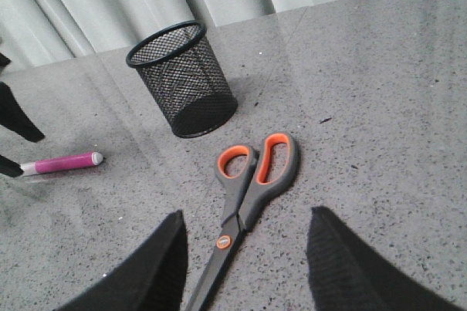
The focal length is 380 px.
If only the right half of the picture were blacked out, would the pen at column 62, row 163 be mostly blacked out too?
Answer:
no
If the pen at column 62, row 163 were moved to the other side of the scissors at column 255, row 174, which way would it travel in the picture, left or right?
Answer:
right
